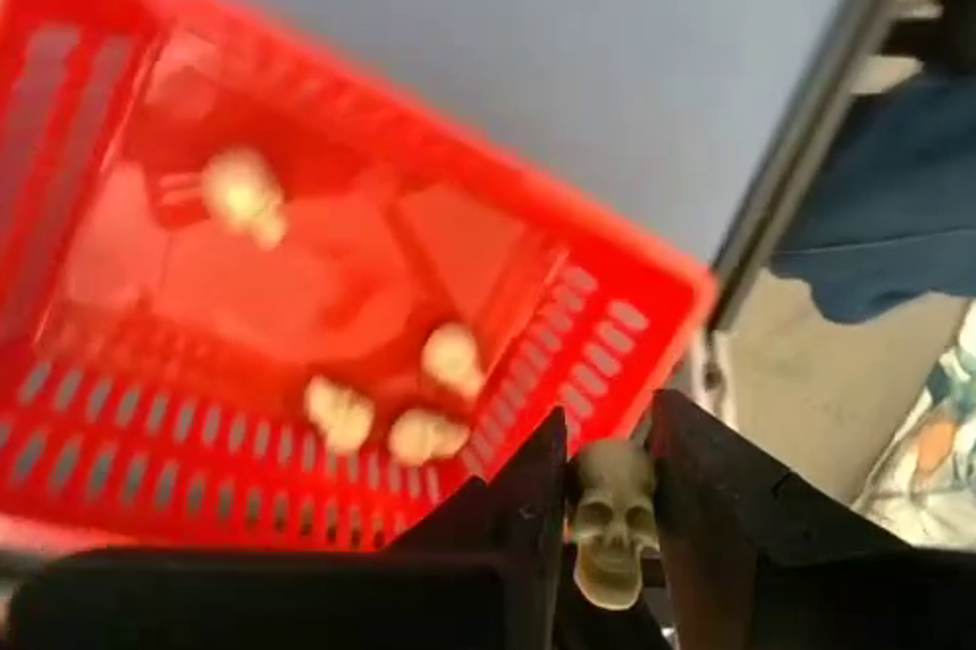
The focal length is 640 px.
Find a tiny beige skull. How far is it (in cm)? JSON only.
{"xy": [611, 530], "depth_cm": 9.0}
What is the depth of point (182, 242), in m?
0.170
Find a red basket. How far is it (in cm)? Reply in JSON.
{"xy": [162, 435], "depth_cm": 17.0}
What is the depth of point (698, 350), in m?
0.243
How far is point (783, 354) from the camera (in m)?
1.056
